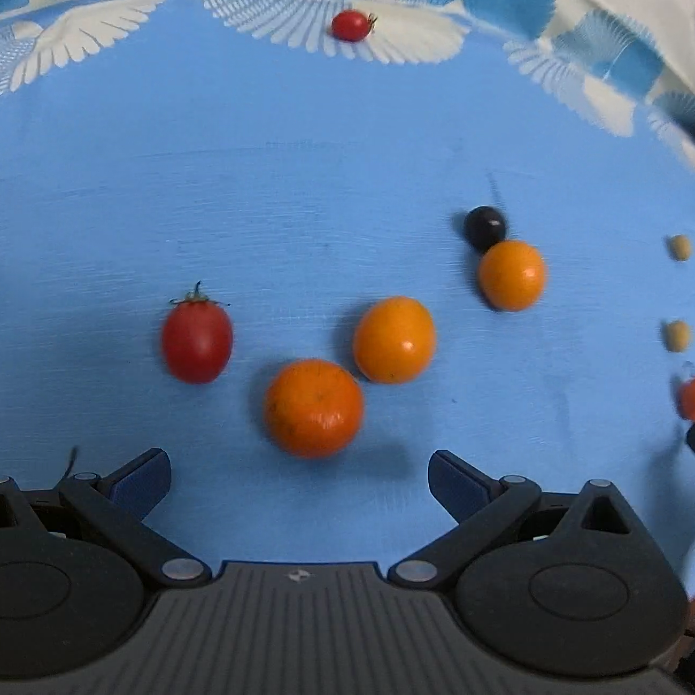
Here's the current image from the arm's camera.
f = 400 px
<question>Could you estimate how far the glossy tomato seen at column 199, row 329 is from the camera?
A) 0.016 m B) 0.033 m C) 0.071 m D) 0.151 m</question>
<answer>D) 0.151 m</answer>
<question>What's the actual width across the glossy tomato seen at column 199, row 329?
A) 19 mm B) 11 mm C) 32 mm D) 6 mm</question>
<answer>C) 32 mm</answer>
